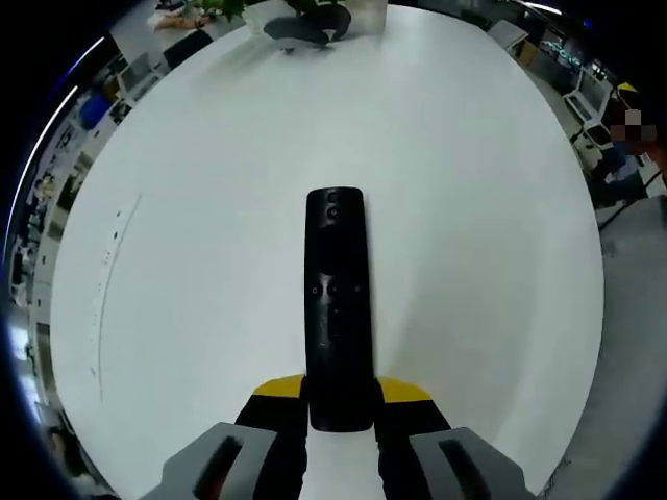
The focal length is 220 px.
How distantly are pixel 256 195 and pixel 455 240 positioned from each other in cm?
15.2

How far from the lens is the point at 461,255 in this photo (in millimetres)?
137

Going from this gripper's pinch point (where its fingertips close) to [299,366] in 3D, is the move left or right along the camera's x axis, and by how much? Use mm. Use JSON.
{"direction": "left", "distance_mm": 25}

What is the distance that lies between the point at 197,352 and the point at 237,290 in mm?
61

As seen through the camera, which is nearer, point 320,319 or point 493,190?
point 320,319

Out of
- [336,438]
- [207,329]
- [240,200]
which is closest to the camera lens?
[336,438]

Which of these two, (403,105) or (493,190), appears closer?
(493,190)

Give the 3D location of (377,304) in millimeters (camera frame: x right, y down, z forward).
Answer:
(21, 22, 133)

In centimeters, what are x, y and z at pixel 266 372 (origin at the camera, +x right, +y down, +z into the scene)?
(-5.1, 6.8, 12.6)

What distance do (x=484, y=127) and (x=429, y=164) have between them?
10.8 centimetres

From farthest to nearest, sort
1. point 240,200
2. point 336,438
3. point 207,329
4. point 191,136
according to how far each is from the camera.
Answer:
point 191,136 > point 240,200 > point 207,329 > point 336,438

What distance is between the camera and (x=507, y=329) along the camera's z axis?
123mm

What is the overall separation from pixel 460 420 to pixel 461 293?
9.1 cm

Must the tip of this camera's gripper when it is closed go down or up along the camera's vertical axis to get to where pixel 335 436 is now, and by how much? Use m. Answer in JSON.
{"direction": "down", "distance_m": 0.060}

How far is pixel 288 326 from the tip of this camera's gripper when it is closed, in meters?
0.036

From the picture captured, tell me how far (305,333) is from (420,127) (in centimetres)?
19.8

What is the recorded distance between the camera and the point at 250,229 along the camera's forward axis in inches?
5.92

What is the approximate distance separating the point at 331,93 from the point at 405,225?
7.02 inches

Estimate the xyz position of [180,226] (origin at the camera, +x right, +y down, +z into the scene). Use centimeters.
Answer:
(-14.7, -3.8, 15.7)

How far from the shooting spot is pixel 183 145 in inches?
7.35

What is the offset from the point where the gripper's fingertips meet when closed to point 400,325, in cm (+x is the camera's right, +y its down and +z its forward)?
(3.7, -1.5, 0.5)

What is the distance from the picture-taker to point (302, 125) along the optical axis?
0.174 m

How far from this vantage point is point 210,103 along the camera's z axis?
0.207 metres

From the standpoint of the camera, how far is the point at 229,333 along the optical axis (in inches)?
5.25

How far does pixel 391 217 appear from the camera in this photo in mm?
146

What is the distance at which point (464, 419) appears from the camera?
4.34 inches

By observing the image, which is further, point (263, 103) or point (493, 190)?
point (263, 103)
